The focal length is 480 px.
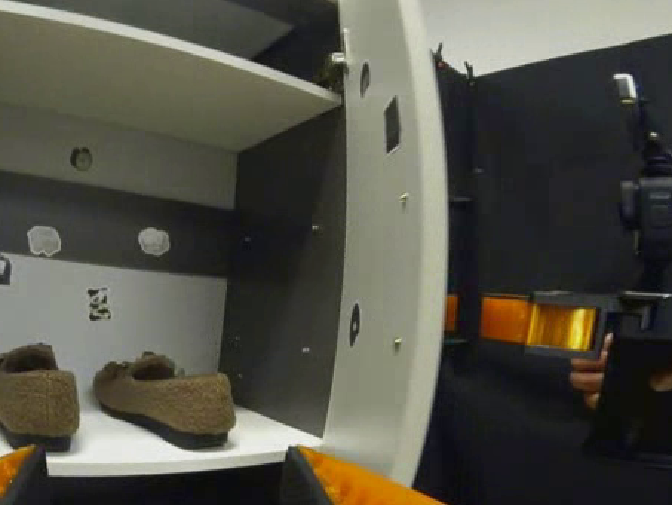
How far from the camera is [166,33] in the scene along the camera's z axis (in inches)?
23.54

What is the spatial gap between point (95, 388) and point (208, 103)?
42.1cm

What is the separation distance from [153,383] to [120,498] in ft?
1.022

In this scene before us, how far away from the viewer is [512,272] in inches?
41.64

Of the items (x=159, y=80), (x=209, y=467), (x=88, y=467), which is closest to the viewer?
(x=88, y=467)

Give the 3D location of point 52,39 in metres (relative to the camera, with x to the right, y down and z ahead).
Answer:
(-0.256, -0.242, 0.356)

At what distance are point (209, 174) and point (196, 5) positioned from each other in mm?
281

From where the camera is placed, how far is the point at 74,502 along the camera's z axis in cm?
49.1

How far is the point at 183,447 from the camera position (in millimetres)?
393

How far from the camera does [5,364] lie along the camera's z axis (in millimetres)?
375

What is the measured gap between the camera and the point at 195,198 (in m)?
0.657

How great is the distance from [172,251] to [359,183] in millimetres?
323

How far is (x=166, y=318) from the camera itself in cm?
63.2

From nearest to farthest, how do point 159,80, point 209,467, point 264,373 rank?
point 209,467 < point 159,80 < point 264,373

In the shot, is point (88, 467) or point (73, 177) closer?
point (88, 467)

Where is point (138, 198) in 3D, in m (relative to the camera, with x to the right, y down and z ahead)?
(-0.266, -0.085, 0.601)

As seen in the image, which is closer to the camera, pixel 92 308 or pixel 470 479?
pixel 92 308

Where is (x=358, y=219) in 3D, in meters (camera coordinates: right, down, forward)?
(0.022, -0.035, 0.444)

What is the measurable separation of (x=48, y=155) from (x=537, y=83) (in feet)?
3.809

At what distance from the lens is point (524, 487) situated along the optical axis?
0.922m

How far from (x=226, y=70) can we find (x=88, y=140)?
242mm

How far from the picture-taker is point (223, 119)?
0.580 meters
